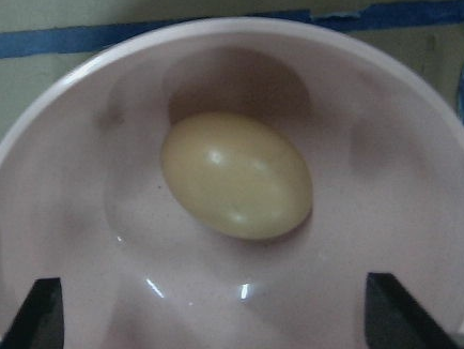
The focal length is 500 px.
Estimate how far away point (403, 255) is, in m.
0.17
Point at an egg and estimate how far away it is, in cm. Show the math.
Location: (236, 173)
Endpoints: (164, 139), (309, 211)
Apparent span = sqrt((309 - 164)**2 + (211 - 139)**2) = 162 px
True span ~ 5.7 cm
Depth = focal length * true span / apparent span = 500 * 5.7 / 162 = 17.6 cm
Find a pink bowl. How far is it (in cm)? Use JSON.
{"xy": [75, 205], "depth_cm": 19.0}
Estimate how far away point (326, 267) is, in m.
0.20
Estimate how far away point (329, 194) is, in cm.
19.5
